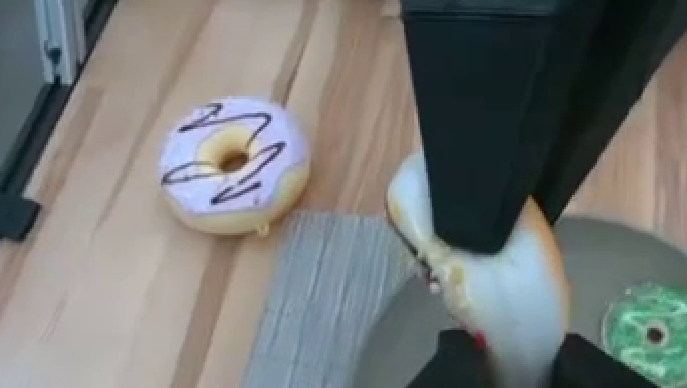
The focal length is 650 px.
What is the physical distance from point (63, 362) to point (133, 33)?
0.226 m

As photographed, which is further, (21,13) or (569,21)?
(21,13)

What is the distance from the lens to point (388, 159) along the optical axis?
15.01 inches

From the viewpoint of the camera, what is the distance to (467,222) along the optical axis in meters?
0.098

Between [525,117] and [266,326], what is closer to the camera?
[525,117]

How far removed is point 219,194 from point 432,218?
264 mm

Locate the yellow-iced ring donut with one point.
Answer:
(483, 272)

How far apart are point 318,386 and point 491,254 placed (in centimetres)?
24.3

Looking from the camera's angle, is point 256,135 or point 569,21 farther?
point 256,135

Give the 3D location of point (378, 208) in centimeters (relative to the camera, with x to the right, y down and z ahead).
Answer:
(2.1, 0.8, 36.7)

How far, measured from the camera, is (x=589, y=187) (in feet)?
1.137

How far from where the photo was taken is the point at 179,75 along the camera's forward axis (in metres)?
0.445

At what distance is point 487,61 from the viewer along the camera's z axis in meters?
0.093

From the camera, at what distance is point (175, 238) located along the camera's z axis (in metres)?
0.383

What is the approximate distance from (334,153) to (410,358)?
13.8 centimetres

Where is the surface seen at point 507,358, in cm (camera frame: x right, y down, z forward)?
(2.5, 2.5, 9.6)

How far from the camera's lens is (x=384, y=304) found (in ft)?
1.013

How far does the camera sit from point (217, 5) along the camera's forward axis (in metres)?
0.472
